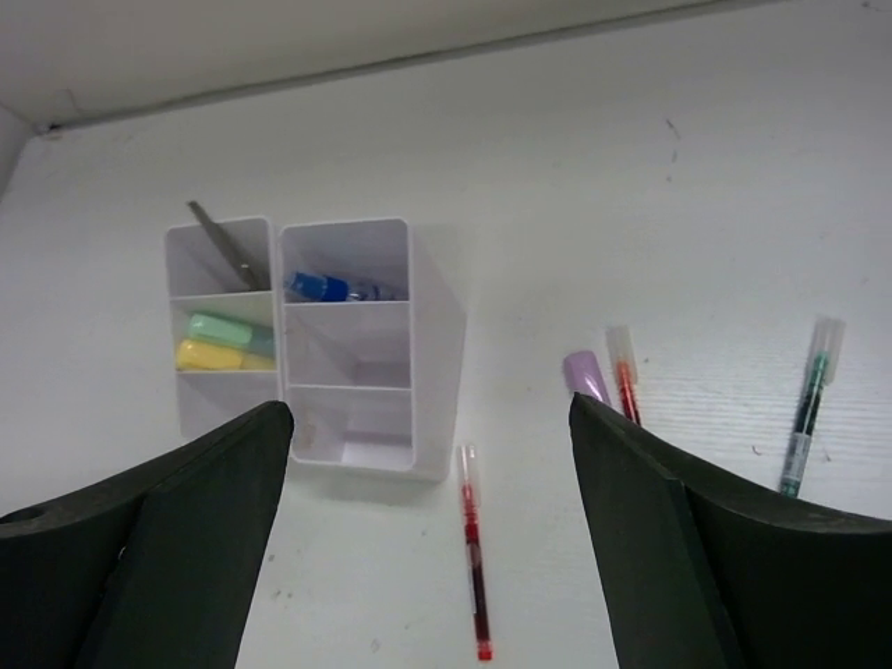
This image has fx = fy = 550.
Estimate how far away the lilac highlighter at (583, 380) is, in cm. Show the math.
Physical span ≈ 2.7 cm
Opposite edges: (566, 386), (602, 375)
Span in the image = √((602 − 566)² + (386 − 375)²) = 38 px
Depth = focal length × physical span ÷ span in the image = 550 × 2.7 ÷ 38 = 39.1 cm
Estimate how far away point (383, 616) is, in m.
0.39
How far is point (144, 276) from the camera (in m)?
0.59
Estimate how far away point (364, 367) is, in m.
0.46
